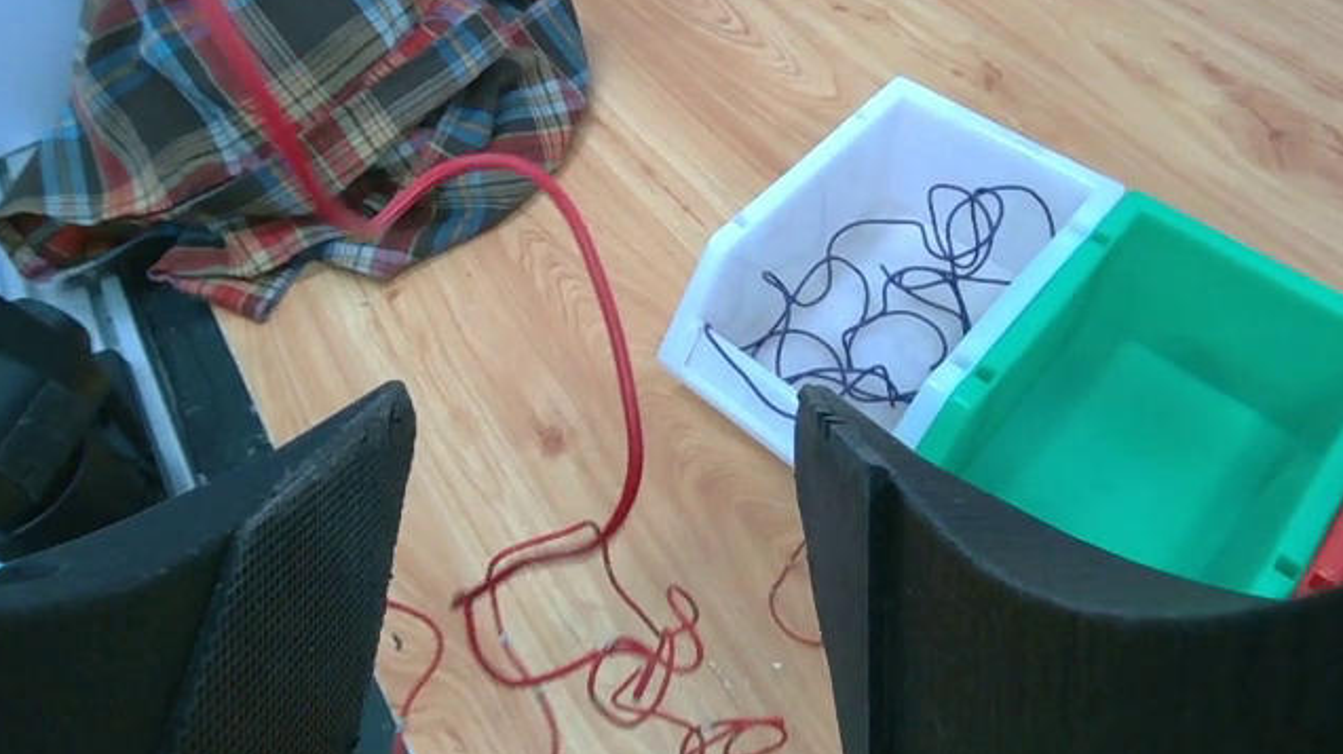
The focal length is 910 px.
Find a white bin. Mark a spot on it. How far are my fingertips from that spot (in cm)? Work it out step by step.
Where the fingertips would meet: at (605, 408), depth ≈ 14.9 cm
White bin: at (915, 144), depth ≈ 44.4 cm
Ahead = object depth − fingertip depth = 44.4 − 14.9 = 29.5 cm
Right of the fingertips ≈ 14.0 cm
Down from the fingertips ≈ -9.0 cm
Total distance = √(ahead² + right² + down²) = √(29.5² + 14.0² + (-9.0)²) = 33.9 cm
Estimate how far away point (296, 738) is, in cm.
9.7
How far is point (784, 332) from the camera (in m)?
0.448
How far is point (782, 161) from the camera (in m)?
0.530
